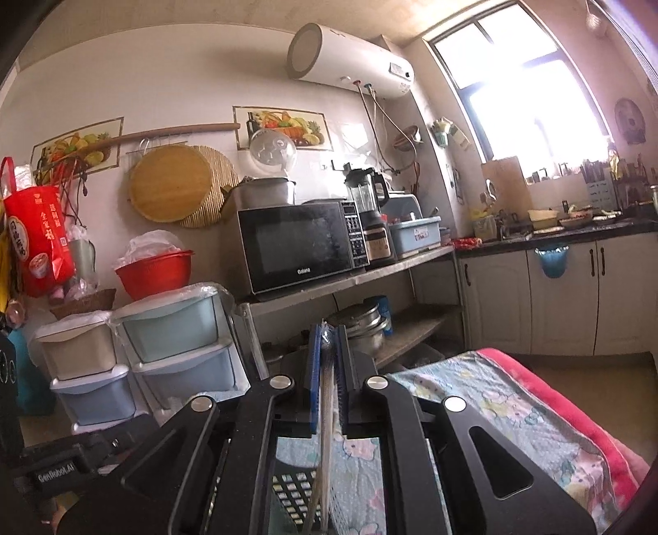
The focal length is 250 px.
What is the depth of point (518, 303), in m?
1.04
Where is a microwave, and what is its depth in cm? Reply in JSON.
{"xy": [275, 247], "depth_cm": 77.1}
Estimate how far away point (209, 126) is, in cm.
98.6
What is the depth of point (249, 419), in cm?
6.2
